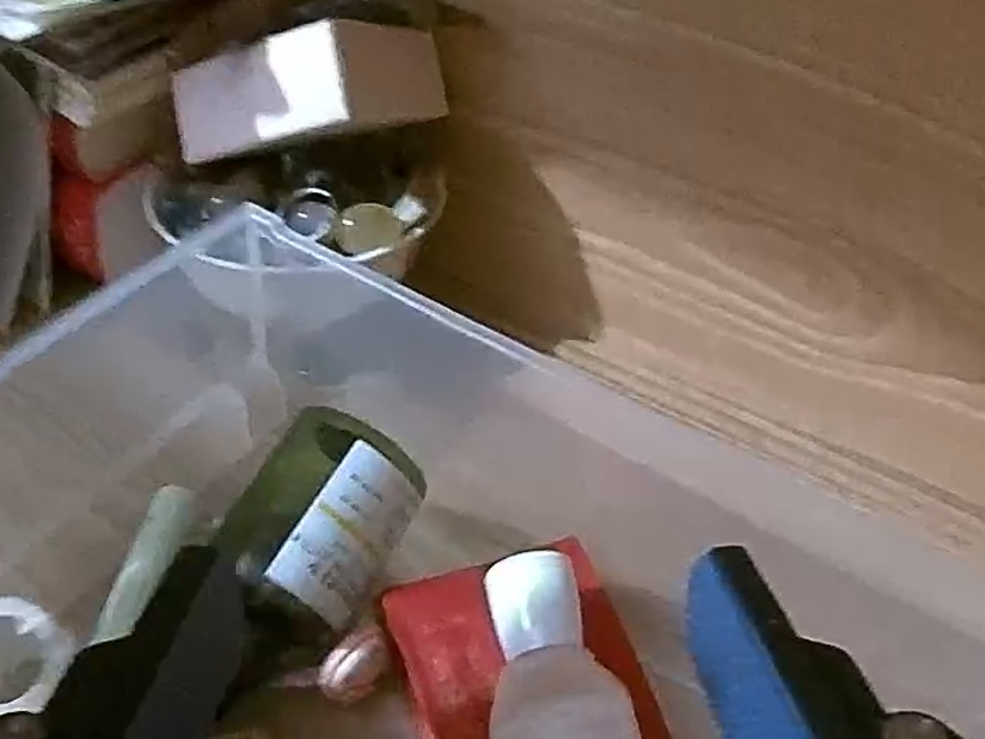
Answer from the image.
After turning this image a quarter turn clockwise, is the white cap at (x=530, y=586) above or below the green bottle at (x=312, y=535)?

Below

If this photo were rotated 90 degrees clockwise, would the green bottle at (x=312, y=535) be below or above the white cap at (x=530, y=586)?

Above

